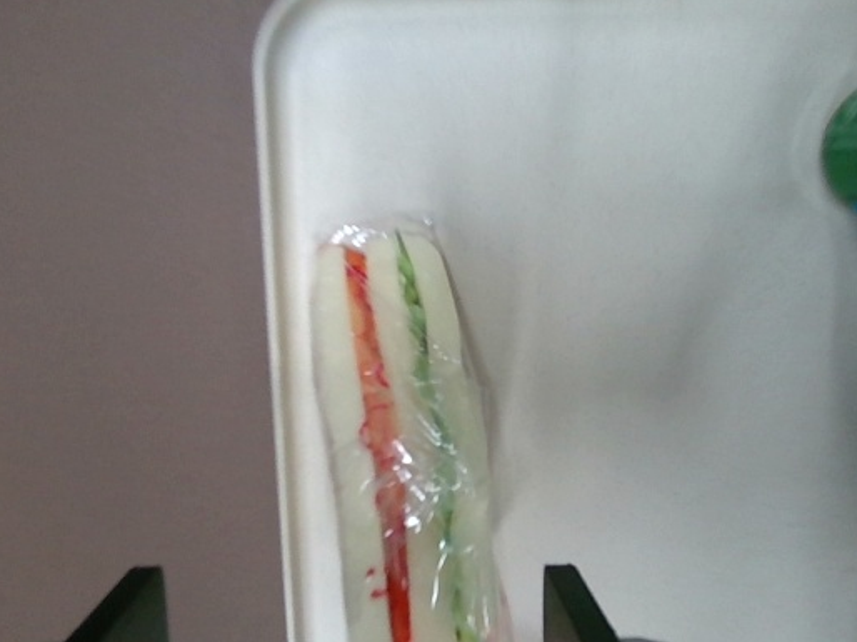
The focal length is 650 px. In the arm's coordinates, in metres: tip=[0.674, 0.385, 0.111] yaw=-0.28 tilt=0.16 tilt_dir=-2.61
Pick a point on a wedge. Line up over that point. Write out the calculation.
Wedge: at (402, 452)
Going straight down, the gripper lands at: (402, 435)
Gap right in the image ≈ 0.001 m
Gap up in the image ≈ -0.007 m
Image right, in the arm's axes = (cos(yaw), sin(yaw)) = (cos(-0.28), sin(-0.28)) = (0.961, -0.276)
Image up, in the arm's axes = (-sin(yaw), cos(yaw)) = (0.276, 0.961)
Move = gap right × image right + gap up × image up = 0.001 × (0.961, -0.276) + (-0.007) × (0.276, 0.961) = (-0.001, -0.007) m
New position = tip + move = (0.674, 0.385) + (-0.001, -0.007) = (0.673, 0.378) m
Length of the move = √((-0.001)² + (-0.007)²) = 0.007 m
Lined up to begin with (within 0.02 m)? 0.007 < 0.02, so yes
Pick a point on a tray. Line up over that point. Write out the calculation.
Tray: at (661, 199)
Going straight down, the gripper lands at: (402, 435)
Gap right in the image ≈ 0.097 m
Gap up in the image ≈ 0.083 m
Image right, in the arm's axes = (cos(yaw), sin(yaw)) = (cos(-0.28), sin(-0.28)) = (0.961, -0.276)
Image up, in the arm's axes = (-sin(yaw), cos(yaw)) = (0.276, 0.961)
Move = gap right × image right + gap up × image up = 0.097 × (0.961, -0.276) + 0.083 × (0.276, 0.961) = (0.116, 0.053) m
New position = tip + move = (0.674, 0.385) + (0.116, 0.053) = (0.790, 0.438) m
Length of the move = √(0.116² + 0.053²) = 0.128 m
Lined up to begin with (within 0.02 m)? 0.128 ≥ 0.02, so no
